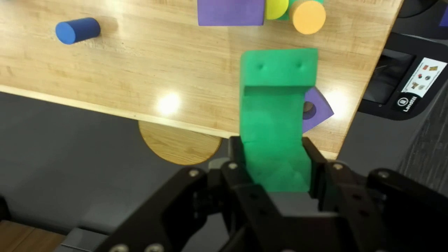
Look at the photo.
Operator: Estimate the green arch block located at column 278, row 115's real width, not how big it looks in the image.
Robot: 0.038m
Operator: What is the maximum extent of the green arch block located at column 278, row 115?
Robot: 0.077m
